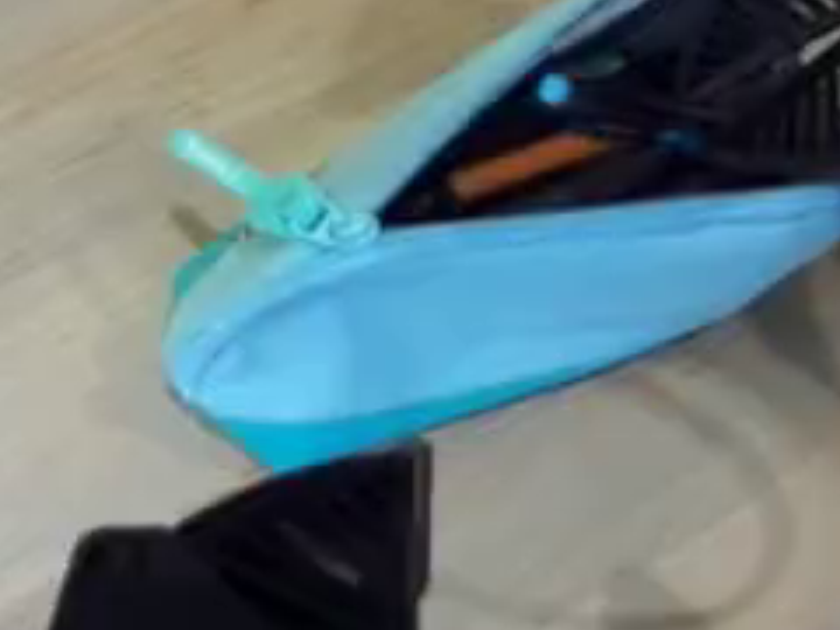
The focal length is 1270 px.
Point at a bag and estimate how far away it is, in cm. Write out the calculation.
Pixel: (414, 295)
Edges: (166, 344), (804, 83)
Size in pixels = √((804 - 166)² + (344 - 83)²) = 689 px
True size ≈ 19.3 cm
Distance from the camera = focal length · true size / size in pixels = 1270 · 19.3 / 689 = 35.6 cm
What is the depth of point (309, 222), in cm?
32.8
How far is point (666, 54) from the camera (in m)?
0.37
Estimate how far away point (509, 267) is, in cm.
34.6
